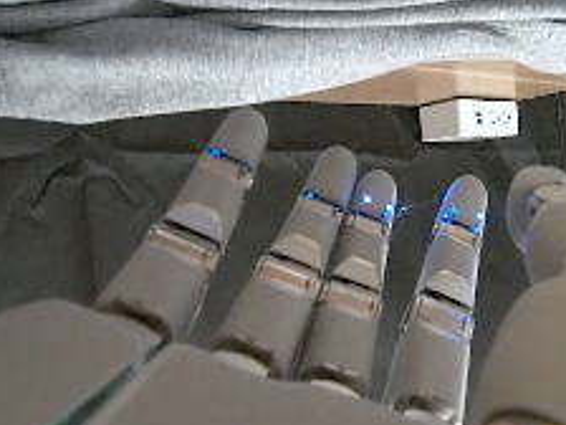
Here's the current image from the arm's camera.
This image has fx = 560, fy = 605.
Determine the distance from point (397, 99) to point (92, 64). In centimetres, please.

47.9 centimetres

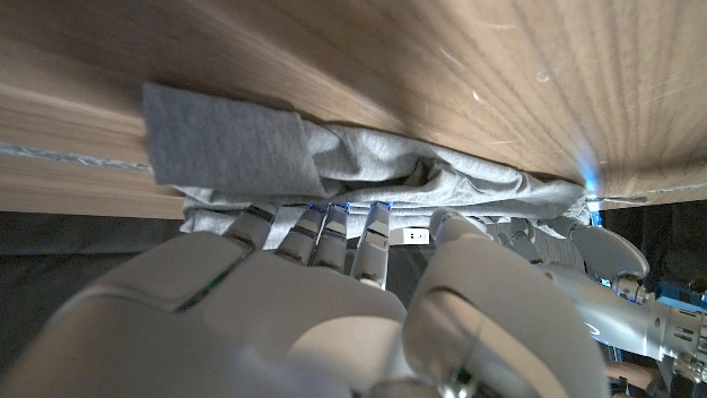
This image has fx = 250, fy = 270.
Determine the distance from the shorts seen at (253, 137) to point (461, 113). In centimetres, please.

9.7 centimetres

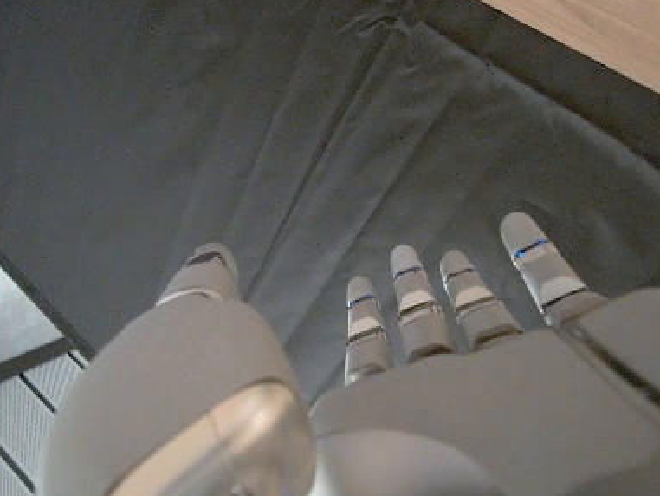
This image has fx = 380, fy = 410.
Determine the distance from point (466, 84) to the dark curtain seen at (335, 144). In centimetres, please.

17.7 centimetres

